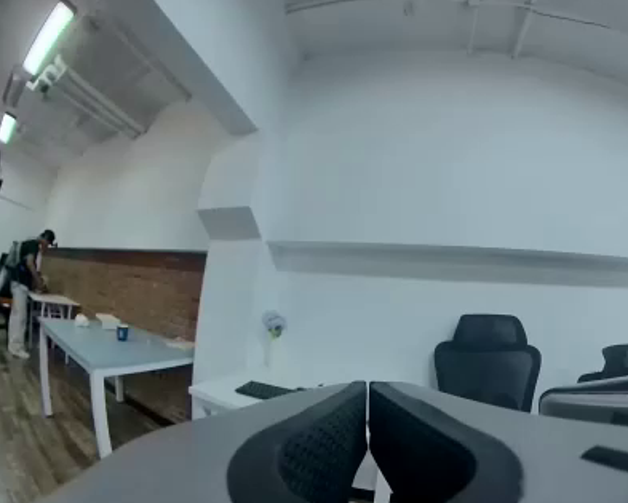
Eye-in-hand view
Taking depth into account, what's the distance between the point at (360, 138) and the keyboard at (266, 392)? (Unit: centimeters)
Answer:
139.9 cm
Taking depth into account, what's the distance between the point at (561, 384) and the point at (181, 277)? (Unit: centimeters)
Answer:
256.0 cm
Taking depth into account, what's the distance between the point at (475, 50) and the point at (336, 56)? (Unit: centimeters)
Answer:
109.3 cm
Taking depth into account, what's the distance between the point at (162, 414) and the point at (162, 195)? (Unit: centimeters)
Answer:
171.8 cm
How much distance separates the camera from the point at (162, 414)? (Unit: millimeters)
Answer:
1565 mm
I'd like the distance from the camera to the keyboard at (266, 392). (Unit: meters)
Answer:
0.878 m
